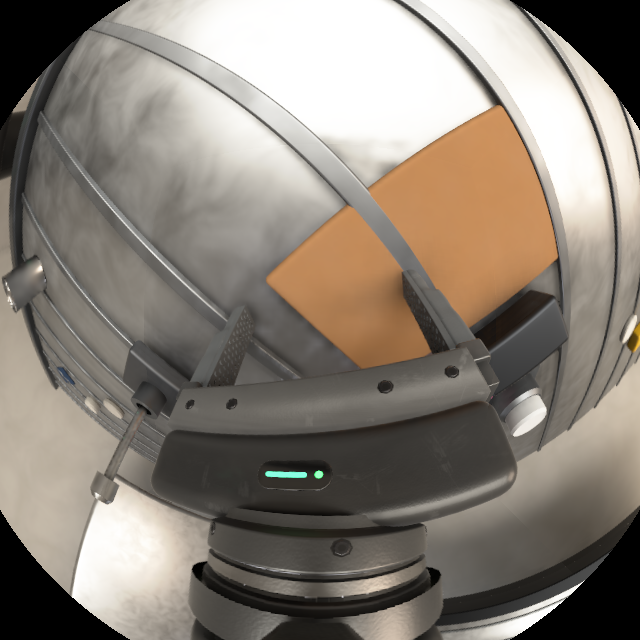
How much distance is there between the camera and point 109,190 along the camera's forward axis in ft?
0.370

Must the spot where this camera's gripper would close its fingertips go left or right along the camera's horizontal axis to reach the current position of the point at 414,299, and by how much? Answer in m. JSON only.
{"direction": "right", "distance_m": 0.052}

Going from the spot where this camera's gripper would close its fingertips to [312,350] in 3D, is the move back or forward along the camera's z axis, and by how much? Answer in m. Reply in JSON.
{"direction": "forward", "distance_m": 0.041}

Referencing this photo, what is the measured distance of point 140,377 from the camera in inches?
7.84

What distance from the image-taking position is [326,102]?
0.089m

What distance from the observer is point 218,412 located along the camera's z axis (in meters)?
0.067

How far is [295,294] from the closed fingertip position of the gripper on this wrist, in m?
0.020

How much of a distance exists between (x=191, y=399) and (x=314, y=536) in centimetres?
6.8

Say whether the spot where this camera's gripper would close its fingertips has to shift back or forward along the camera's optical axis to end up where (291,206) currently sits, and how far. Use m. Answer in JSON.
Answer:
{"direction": "back", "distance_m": 0.025}

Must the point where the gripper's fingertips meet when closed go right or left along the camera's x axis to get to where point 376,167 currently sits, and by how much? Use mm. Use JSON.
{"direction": "right", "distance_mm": 32}

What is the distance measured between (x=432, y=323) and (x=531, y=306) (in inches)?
4.56

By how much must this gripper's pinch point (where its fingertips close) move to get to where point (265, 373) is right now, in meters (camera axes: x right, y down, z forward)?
(-0.057, 0.068, 0.063)

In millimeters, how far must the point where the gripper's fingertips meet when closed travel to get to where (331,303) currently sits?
8

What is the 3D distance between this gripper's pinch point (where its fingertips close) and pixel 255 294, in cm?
5.4

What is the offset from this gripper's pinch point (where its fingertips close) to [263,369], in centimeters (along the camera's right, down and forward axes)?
(-5.8, 6.3, 6.0)

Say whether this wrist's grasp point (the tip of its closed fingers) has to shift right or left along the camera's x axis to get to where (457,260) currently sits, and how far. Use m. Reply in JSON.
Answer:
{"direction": "right", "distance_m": 0.093}

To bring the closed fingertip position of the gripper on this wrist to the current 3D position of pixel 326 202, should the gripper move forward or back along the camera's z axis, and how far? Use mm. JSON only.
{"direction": "back", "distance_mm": 27}

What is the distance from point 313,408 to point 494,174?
0.561 feet

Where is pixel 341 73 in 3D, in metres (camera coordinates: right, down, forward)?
(0.013, -0.148, 0.075)

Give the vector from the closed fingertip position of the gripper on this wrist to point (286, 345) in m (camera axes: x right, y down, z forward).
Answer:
(-0.032, 0.036, 0.040)
